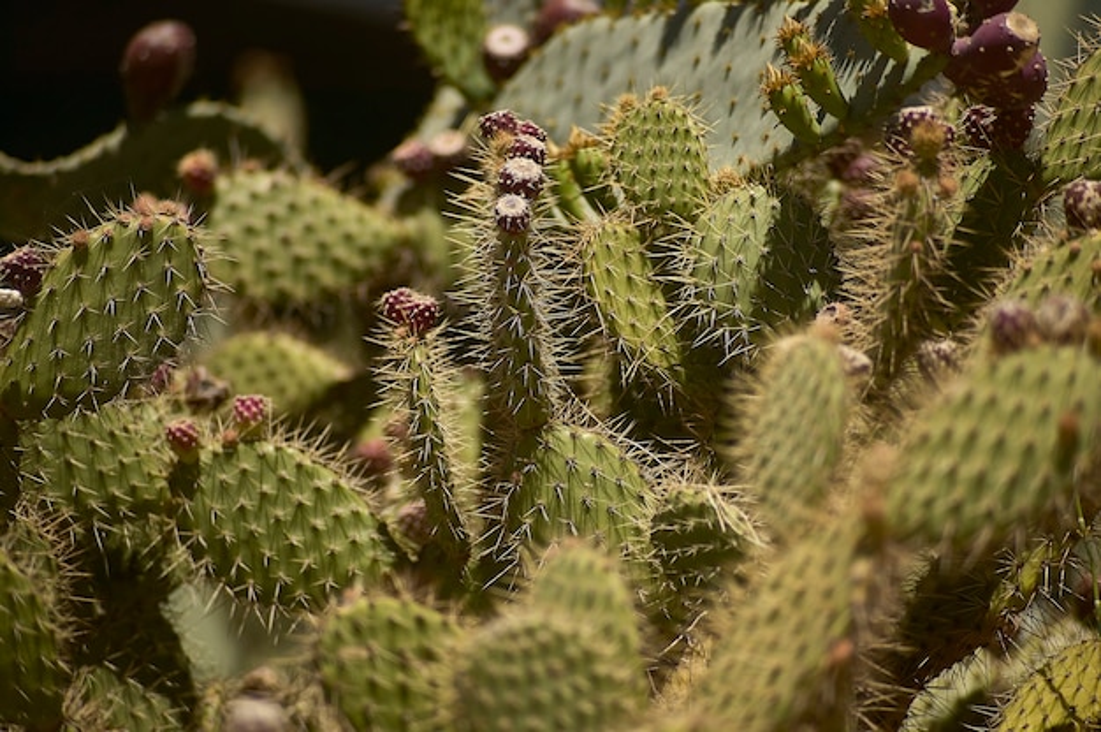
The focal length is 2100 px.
Relative to the camera, the green cactus pad at 299,240 sits at a depth of 1.38 m.
Depth comparison of pixel 185,491 and the purple cactus fruit at 157,67: the farther is the purple cactus fruit at 157,67.
From where the picture was taken, pixel 700,236 is about 1.14 m away.
The z-distance from the camera to pixel 379,551 is 1.10 m.
